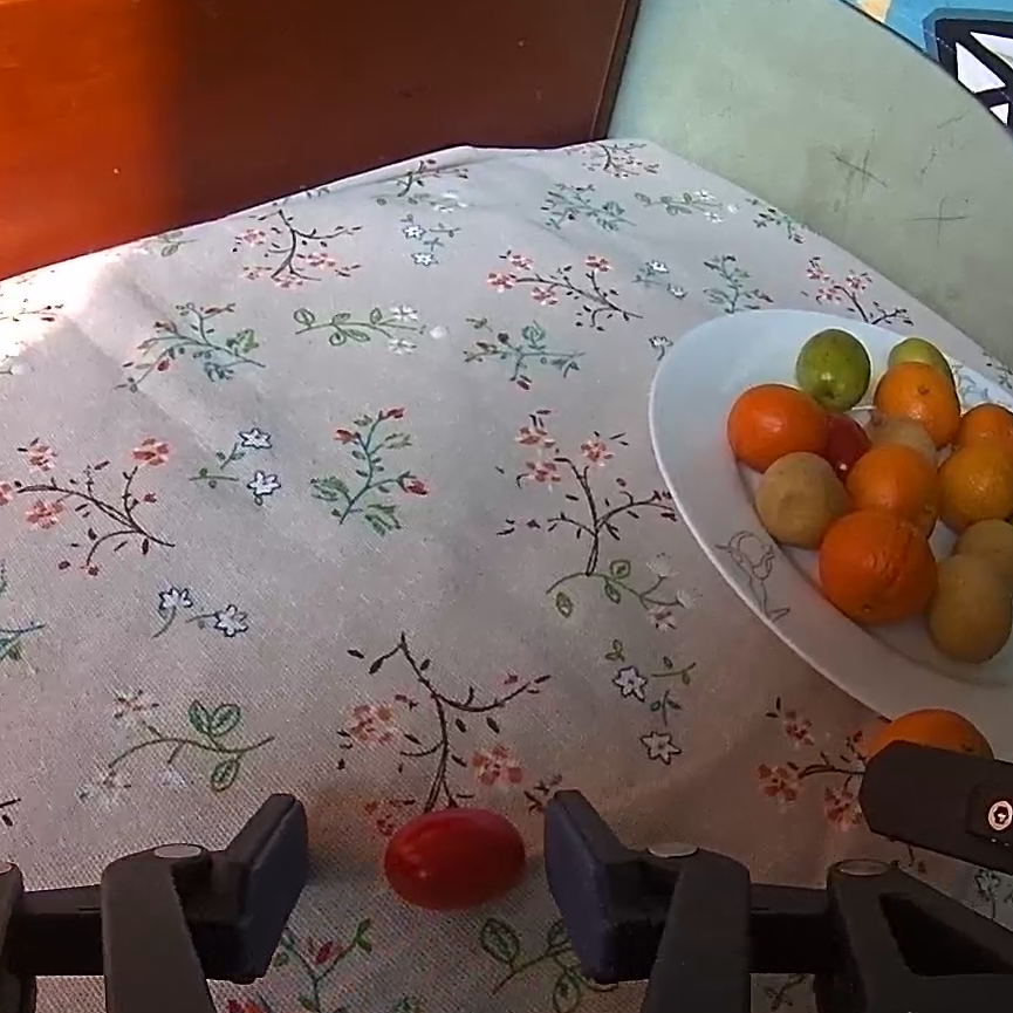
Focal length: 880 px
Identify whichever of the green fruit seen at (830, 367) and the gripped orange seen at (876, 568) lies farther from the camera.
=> The green fruit.
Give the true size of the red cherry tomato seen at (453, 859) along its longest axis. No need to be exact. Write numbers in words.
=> Twenty-seven millimetres.
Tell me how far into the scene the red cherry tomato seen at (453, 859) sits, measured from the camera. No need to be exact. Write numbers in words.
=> One hundred fifty-five millimetres.
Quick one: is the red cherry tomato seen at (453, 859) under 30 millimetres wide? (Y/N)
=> Y.
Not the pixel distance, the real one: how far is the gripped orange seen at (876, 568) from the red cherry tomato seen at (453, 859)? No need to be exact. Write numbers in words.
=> One hundred thirty-four millimetres.
